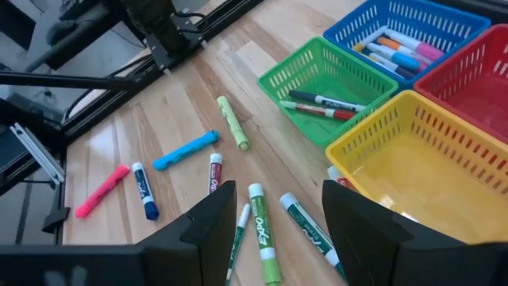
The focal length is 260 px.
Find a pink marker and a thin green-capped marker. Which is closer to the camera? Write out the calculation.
Pink marker: pixel (122, 170), depth ≈ 46.1 cm
Thin green-capped marker: pixel (244, 217), depth ≈ 32.4 cm
Depths: 32.4 < 46.1
Closer: thin green-capped marker
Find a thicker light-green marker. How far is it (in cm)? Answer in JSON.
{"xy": [268, 264], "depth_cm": 27.6}
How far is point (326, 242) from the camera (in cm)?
26.4
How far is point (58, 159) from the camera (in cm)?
58.2
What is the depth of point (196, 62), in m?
0.57
